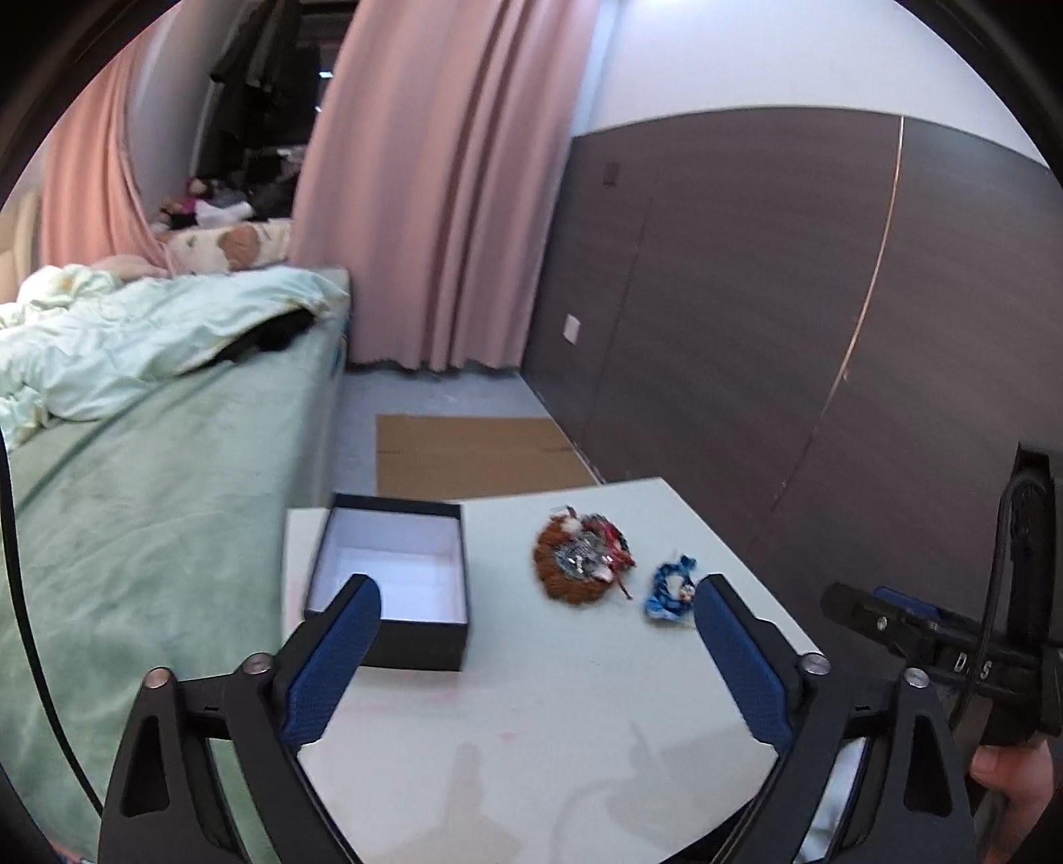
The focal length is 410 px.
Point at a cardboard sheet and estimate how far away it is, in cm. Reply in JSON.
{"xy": [426, 457], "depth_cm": 122.3}
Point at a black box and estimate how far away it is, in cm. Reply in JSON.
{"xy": [407, 547], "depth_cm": 32.6}
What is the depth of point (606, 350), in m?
1.258
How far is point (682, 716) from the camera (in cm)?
24.5
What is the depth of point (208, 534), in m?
0.276
